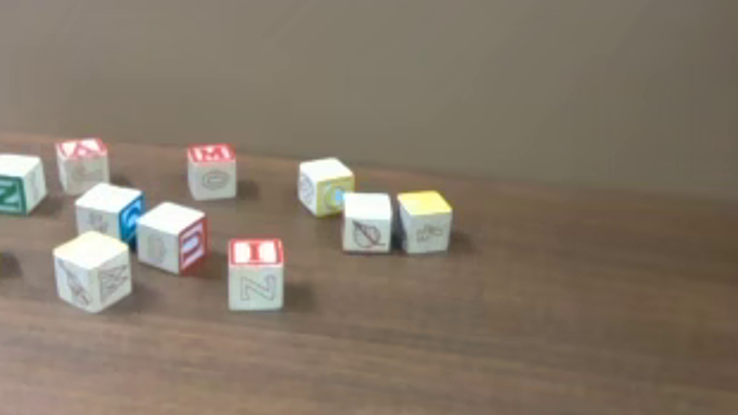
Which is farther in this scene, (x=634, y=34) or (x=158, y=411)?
(x=634, y=34)

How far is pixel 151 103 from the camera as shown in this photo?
64.0 centimetres

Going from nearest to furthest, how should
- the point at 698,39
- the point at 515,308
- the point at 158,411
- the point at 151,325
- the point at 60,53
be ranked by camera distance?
the point at 158,411
the point at 151,325
the point at 515,308
the point at 698,39
the point at 60,53

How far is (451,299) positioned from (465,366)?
0.066 meters

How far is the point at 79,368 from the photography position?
0.393 metres

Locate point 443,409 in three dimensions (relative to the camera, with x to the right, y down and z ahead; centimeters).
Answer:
(3.8, 10.0, 38.4)

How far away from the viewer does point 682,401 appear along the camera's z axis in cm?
39.9

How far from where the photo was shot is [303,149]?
0.647 meters

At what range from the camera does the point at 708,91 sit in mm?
592

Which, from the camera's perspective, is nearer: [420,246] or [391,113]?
[420,246]

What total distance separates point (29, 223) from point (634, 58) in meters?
0.452

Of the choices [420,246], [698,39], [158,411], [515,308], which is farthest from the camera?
[698,39]

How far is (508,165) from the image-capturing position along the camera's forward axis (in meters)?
0.637

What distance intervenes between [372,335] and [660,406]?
157 millimetres

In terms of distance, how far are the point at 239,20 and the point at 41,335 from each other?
0.959 ft

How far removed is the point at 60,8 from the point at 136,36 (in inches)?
2.43

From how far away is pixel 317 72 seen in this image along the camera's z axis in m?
0.616

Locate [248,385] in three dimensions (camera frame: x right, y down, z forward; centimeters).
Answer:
(-5.9, 8.8, 39.0)

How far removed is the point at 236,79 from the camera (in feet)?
2.047

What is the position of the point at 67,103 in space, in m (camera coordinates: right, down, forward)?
(-0.248, -0.086, 0.647)

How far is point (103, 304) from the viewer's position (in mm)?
440

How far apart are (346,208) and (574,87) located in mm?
220

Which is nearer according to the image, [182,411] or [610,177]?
[182,411]
